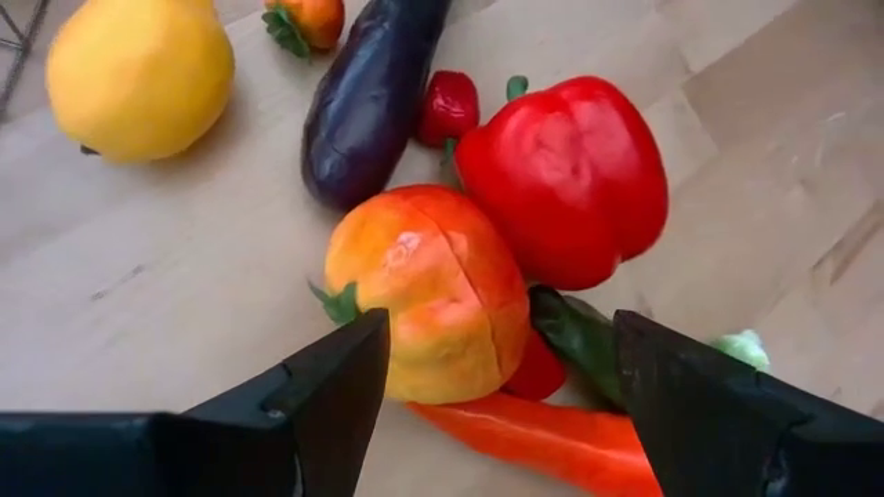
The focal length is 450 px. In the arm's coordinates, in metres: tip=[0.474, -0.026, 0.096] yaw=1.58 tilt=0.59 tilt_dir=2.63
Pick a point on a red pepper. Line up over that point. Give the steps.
Red pepper: pixel (567, 171)
Where the gripper would land: (454, 329)
Error right in the picture ≈ 0.042 m
Error up in the picture ≈ 0.054 m
Picture right, in the arm's axes = (cos(yaw), sin(yaw)) = (cos(1.58), sin(1.58)) = (-0.009, 1.000)
Picture up, in the arm's axes = (-sin(yaw), cos(yaw)) = (-1.000, -0.009)
Move = error right * picture right + error up * picture up = 0.042 * (-0.009, 1.000) + 0.054 * (-1.000, -0.009) = (-0.054, 0.042) m
Target = tip + move = (0.474, -0.026) + (-0.054, 0.042) = (0.420, 0.016) m
Distance to move = sqrt((-0.054)^2 + 0.042^2) = 0.068 m
Lined up already (within 0.02 m)? 0.068 >= 0.02, so no
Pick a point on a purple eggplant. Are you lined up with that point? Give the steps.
Purple eggplant: pixel (366, 102)
Where the gripper would land: (454, 329)
Error right in the picture ≈ -0.023 m
Error up in the picture ≈ 0.082 m
Picture right, in the arm's axes = (cos(yaw), sin(yaw)) = (cos(1.58), sin(1.58)) = (-0.009, 1.000)
Picture up, in the arm's axes = (-sin(yaw), cos(yaw)) = (-1.000, -0.009)
Move = error right * picture right + error up * picture up = -0.023 * (-0.009, 1.000) + 0.082 * (-1.000, -0.009) = (-0.082, -0.024) m
Target = tip + move = (0.474, -0.026) + (-0.082, -0.024) = (0.392, -0.050) m
Distance to move = sqrt((-0.082)^2 + (-0.024)^2) = 0.085 m
Lined up (within 0.02 m)? 0.085 >= 0.02, so no
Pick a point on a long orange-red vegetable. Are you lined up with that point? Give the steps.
Long orange-red vegetable: pixel (553, 442)
Where the gripper would land: (454, 329)
Error right in the picture ≈ 0.060 m
Error up in the picture ≈ -0.048 m
Picture right, in the arm's axes = (cos(yaw), sin(yaw)) = (cos(1.58), sin(1.58)) = (-0.009, 1.000)
Picture up, in the arm's axes = (-sin(yaw), cos(yaw)) = (-1.000, -0.009)
Move = error right * picture right + error up * picture up = 0.060 * (-0.009, 1.000) + (-0.048) * (-1.000, -0.009) = (0.047, 0.060) m
Target = tip + move = (0.474, -0.026) + (0.047, 0.060) = (0.521, 0.034) m
Distance to move = sqrt(0.047^2 + 0.060^2) = 0.076 m
Lined up (within 0.02 m)? 0.076 >= 0.02, so no
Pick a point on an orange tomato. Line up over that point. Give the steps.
Orange tomato: pixel (421, 304)
Where the gripper would land: (454, 329)
Error right in the picture ≈ -0.009 m
Error up in the picture ≈ 0.008 m
Picture right, in the arm's axes = (cos(yaw), sin(yaw)) = (cos(1.58), sin(1.58)) = (-0.009, 1.000)
Picture up, in the arm's axes = (-sin(yaw), cos(yaw)) = (-1.000, -0.009)
Move = error right * picture right + error up * picture up = -0.009 * (-0.009, 1.000) + 0.008 * (-1.000, -0.009) = (-0.008, -0.009) m
Target = tip + move = (0.474, -0.026) + (-0.008, -0.009) = (0.466, -0.035) m
Distance to move = sqrt((-0.008)^2 + (-0.009)^2) = 0.012 m
Lined up already (within 0.02 m)? 0.012 < 0.02, so yes
